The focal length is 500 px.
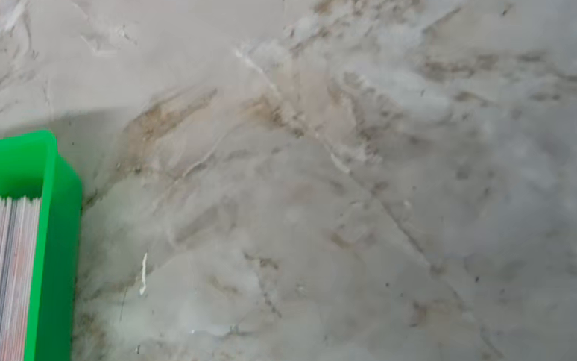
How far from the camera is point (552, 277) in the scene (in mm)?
206

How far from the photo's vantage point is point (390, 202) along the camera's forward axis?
225 mm

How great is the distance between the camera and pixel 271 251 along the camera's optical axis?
0.746 feet

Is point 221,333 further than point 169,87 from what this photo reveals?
No

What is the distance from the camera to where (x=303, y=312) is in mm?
217

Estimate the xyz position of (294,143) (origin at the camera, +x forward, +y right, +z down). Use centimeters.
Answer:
(24.2, 0.0, -1.6)

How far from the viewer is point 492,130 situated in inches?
8.92

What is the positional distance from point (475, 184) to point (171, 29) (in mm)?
169

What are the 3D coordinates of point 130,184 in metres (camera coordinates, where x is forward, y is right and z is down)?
(0.252, -0.084, 0.002)

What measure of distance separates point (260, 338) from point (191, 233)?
0.054 m

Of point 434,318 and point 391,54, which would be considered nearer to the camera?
point 434,318

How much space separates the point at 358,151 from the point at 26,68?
21.7cm

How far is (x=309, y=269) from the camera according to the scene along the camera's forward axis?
22.2cm

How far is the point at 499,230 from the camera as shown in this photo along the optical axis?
0.214 metres

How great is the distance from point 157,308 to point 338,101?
122 millimetres

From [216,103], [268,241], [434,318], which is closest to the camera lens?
[434,318]

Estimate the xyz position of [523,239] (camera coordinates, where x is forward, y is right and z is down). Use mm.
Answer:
(212, 80, 19)

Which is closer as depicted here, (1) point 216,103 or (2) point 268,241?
(2) point 268,241

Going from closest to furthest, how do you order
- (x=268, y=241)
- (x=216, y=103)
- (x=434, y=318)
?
(x=434, y=318), (x=268, y=241), (x=216, y=103)

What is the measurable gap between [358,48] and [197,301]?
0.436 feet

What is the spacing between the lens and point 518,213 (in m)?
0.215

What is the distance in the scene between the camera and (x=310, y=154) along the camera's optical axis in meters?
0.238
